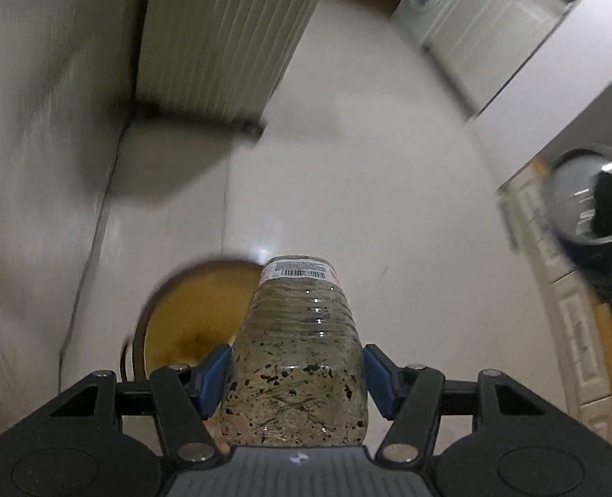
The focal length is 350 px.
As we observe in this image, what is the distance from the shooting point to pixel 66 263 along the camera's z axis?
0.46 metres

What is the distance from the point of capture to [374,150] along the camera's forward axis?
111.6 cm

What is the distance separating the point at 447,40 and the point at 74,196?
2209 mm

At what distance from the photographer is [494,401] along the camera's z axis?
0.239ft

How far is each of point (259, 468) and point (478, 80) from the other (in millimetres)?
2010

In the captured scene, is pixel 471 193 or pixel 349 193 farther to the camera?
pixel 471 193

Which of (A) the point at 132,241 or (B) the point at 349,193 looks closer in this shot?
(A) the point at 132,241

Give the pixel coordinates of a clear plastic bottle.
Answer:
(297, 350)

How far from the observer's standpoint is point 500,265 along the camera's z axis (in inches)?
43.00

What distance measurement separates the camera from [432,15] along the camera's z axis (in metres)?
1.88

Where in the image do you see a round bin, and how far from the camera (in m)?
(188, 317), 0.455 m

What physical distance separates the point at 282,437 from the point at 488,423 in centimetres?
6.8

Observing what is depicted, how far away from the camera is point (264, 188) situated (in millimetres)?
842

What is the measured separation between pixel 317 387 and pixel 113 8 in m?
0.62

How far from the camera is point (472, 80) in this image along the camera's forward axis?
62.55 inches

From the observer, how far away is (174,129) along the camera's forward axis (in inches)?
32.68

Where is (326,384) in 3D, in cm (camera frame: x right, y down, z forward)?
(0.7, 4.5, 10.9)

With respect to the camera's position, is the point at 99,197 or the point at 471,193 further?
the point at 471,193

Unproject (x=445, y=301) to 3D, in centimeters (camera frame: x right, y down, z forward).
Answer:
(38.4, 14.2, 88.9)
